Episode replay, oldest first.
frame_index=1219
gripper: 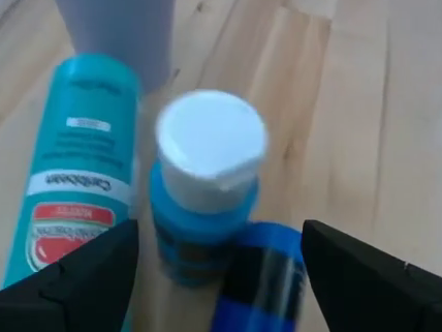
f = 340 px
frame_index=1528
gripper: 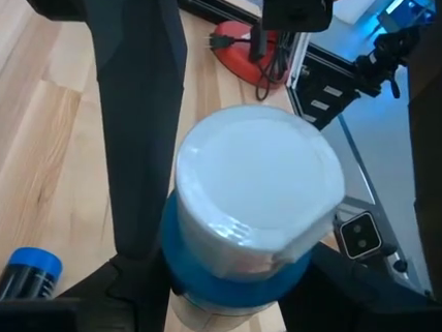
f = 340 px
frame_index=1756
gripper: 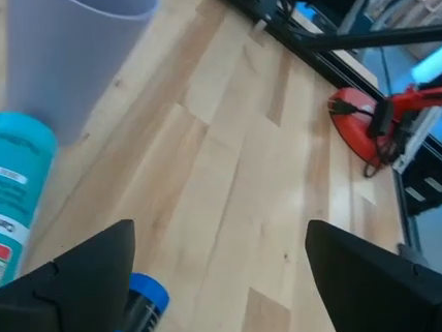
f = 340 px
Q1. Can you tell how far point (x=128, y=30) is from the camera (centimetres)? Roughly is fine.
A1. roughly 17 centimetres

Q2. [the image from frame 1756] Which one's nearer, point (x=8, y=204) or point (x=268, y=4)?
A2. point (x=8, y=204)

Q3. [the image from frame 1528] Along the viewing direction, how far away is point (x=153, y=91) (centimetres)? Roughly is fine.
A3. roughly 7 centimetres

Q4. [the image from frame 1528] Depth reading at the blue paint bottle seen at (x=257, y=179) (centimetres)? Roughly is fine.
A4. roughly 5 centimetres

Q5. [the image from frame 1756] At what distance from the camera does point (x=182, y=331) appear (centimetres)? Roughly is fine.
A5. roughly 23 centimetres

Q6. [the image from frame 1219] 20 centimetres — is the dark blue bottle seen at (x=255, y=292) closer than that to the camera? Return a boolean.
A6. true

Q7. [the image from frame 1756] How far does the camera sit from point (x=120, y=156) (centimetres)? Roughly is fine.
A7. roughly 28 centimetres

